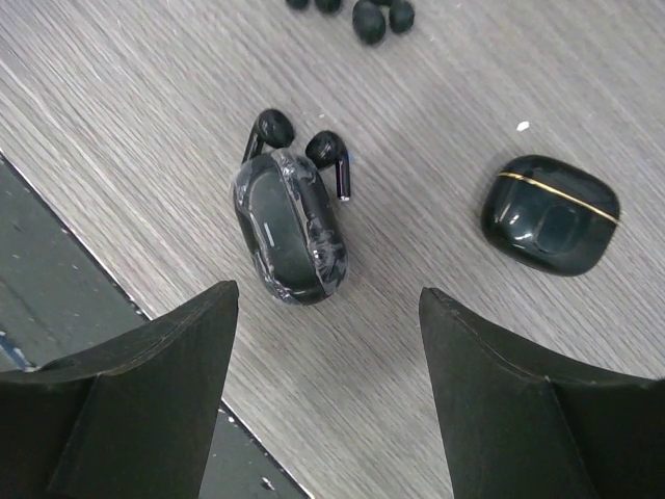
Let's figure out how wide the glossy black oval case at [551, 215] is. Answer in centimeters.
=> about 5.1 centimeters
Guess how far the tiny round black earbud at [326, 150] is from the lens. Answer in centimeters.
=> about 17.6 centimeters
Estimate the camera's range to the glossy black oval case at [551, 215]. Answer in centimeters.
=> about 16.2 centimeters
